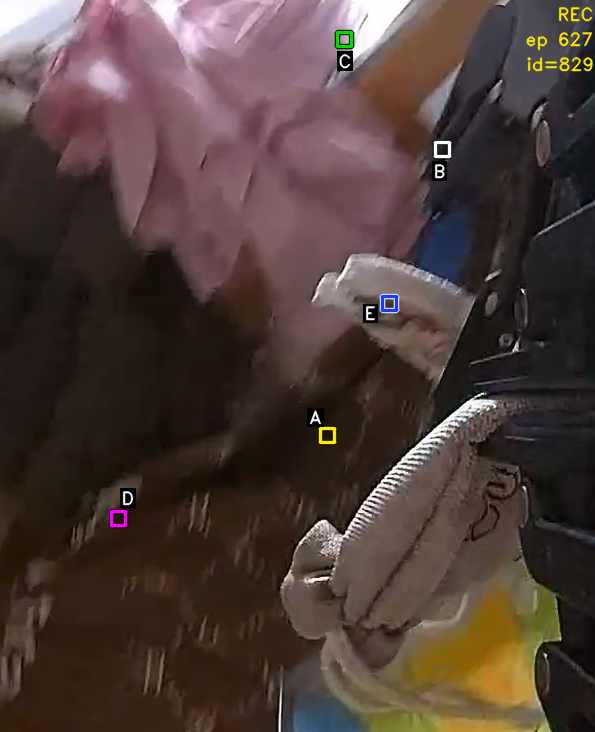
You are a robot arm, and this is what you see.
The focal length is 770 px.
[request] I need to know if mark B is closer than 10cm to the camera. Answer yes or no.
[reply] no
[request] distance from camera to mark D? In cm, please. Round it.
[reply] roughly 72cm
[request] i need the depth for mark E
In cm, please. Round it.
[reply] roughly 28cm
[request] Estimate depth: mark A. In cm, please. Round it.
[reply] roughly 67cm
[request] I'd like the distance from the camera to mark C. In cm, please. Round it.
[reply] roughly 73cm
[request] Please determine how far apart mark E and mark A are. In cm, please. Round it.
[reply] roughly 40cm
